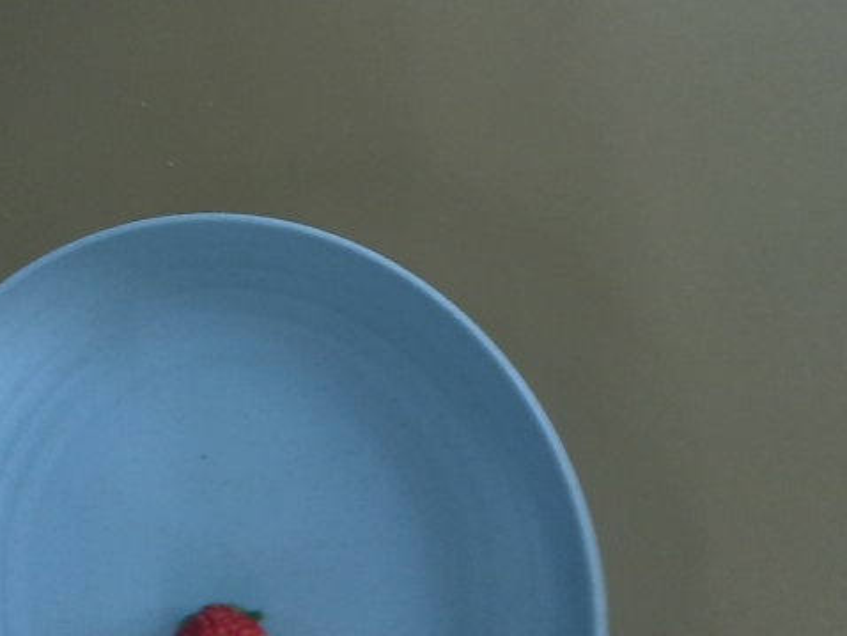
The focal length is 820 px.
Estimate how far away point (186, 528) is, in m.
0.255
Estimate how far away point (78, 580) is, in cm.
25.9
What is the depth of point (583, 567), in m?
0.217
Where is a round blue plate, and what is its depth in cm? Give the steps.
Location: (201, 410)
Edges: (224, 215), (224, 601)
Size in the image = 601 - 215 = 386 px
Physical size: about 12.0 cm
Depth = focal length * physical size / size in the image = 820 * 12.0 / 386 = 25.5 cm
